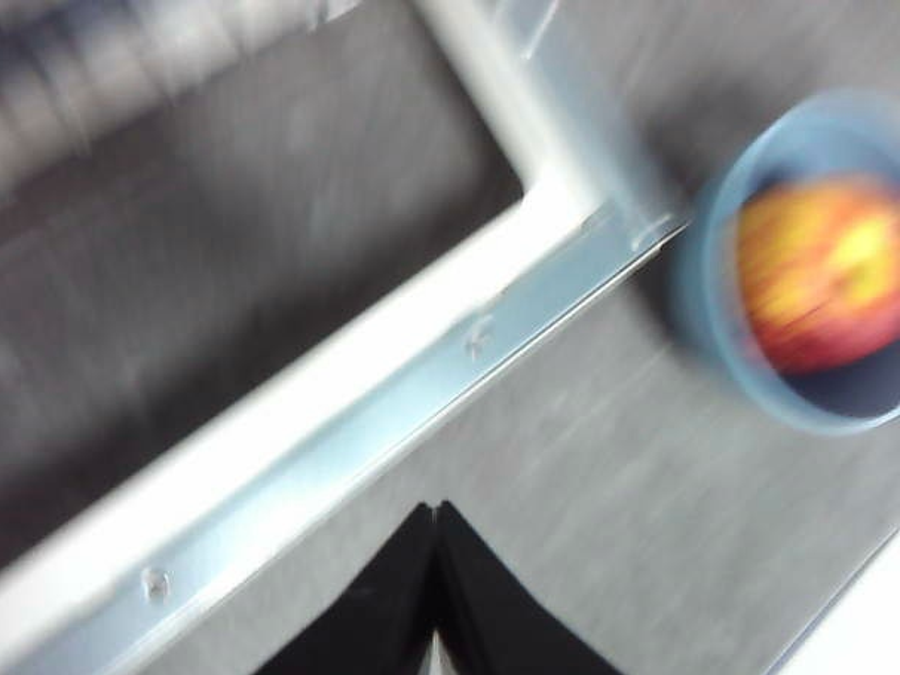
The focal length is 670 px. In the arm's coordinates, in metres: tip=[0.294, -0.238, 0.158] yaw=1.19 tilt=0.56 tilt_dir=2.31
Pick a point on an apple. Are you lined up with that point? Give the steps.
Apple: at (819, 274)
Spot straight below the gripper: (362, 493)
Error right in the picture ≈ 0.159 m
Error up in the picture ≈ 0.074 m
Picture right, in the arm's axes = (cos(yaw), sin(yaw)) = (cos(1.19), sin(1.19)) = (0.372, 0.928)
Picture up, in the arm's axes = (-sin(yaw), cos(yaw)) = (-0.928, 0.372)
Move = error right × picture right + error up × picture up = 0.159 × (0.372, 0.928) + 0.074 × (-0.928, 0.372) = (-0.010, 0.175) m
New position = tip + move = (0.294, -0.238) + (-0.010, 0.175) = (0.284, -0.063) m
Distance to move = √((-0.010)² + 0.175²) = 0.175 m
Lined up (within 0.02 m)? 0.175 ≥ 0.02, so no
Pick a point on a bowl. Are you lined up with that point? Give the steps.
Bowl: at (715, 318)
Spot straight below the gripper: (362, 493)
Error right in the picture ≈ 0.128 m
Error up in the picture ≈ 0.060 m
Picture right, in the arm's axes = (cos(yaw), sin(yaw)) = (cos(1.19), sin(1.19)) = (0.372, 0.928)
Picture up, in the arm's axes = (-sin(yaw), cos(yaw)) = (-0.928, 0.372)
Move = error right × picture right + error up × picture up = 0.128 × (0.372, 0.928) + 0.060 × (-0.928, 0.372) = (-0.008, 0.141) m
New position = tip + move = (0.294, -0.238) + (-0.008, 0.141) = (0.286, -0.097) m
Distance to move = √((-0.008)² + 0.141²) = 0.141 m
Lined up (within 0.02 m)? 0.141 ≥ 0.02, so no
